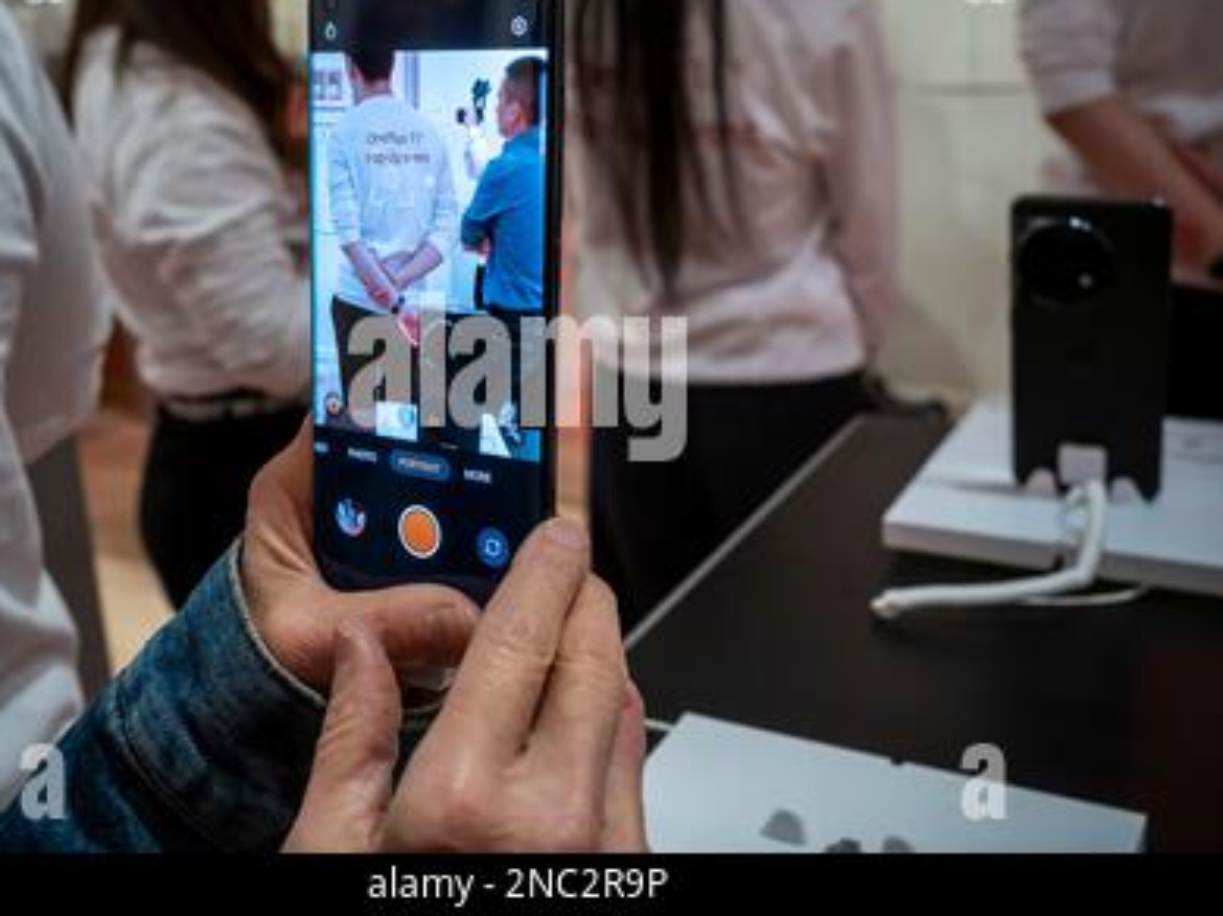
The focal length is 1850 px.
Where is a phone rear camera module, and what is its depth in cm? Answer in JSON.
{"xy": [1067, 265], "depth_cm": 82.3}
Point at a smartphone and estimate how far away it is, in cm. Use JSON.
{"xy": [434, 271], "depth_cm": 52.9}
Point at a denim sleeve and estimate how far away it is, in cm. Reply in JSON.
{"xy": [183, 745], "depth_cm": 57.9}
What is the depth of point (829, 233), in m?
1.167
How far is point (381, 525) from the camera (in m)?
0.570
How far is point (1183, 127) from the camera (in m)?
1.028
